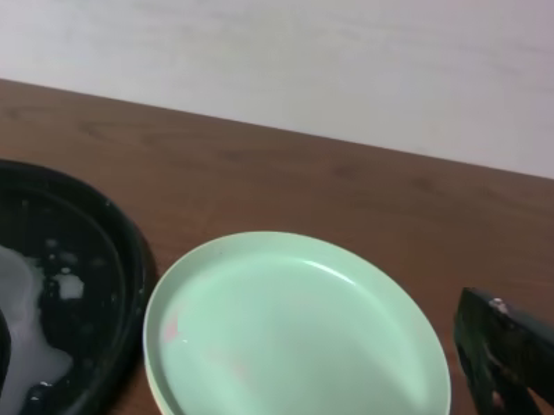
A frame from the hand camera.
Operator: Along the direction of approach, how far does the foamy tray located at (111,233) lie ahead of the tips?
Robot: About 25 cm
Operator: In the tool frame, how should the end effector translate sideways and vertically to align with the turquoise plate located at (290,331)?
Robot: Right 5 cm, down 16 cm
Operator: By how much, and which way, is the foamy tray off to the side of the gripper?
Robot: Left 9 cm
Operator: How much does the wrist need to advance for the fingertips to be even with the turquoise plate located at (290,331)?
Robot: About 16 cm
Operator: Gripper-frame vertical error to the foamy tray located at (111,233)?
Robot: Down 14 cm
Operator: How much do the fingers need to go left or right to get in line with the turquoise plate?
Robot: Right 5 cm
